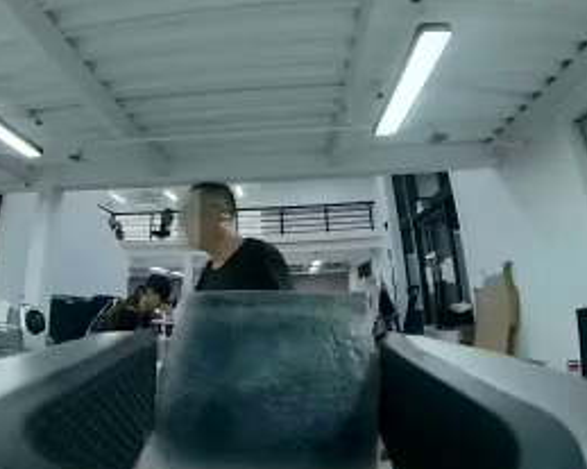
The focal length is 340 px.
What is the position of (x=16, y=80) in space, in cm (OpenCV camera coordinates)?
(-217.6, -112.5, 202.2)

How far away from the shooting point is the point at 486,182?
13.571 feet

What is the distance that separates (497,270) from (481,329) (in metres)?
0.785

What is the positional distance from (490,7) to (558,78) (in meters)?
1.341

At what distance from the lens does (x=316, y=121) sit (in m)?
3.069

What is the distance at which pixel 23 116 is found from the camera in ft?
8.310

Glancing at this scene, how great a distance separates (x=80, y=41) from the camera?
175.5cm

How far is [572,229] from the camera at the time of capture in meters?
2.762

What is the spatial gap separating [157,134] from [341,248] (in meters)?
3.939

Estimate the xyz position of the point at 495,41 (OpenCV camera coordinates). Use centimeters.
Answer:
(149.4, -133.0, 203.6)

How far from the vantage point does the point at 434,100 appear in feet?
9.216

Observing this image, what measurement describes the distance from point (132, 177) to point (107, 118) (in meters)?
1.329

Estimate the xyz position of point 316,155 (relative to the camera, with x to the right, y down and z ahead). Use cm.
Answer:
(25.7, -87.6, 372.7)

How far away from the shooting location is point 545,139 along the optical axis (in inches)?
116.33

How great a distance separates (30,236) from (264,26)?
3.733 m

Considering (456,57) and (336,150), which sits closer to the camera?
(456,57)

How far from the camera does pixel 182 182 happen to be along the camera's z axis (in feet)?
12.326

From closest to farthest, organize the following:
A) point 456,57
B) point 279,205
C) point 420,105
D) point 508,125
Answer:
point 456,57 → point 420,105 → point 508,125 → point 279,205

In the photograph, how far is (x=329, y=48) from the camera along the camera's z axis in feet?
6.822

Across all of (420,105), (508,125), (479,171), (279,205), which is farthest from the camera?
(279,205)

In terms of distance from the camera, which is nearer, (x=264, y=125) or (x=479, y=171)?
(x=264, y=125)

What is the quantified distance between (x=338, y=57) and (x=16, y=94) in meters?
2.660

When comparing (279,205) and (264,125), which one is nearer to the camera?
(264,125)
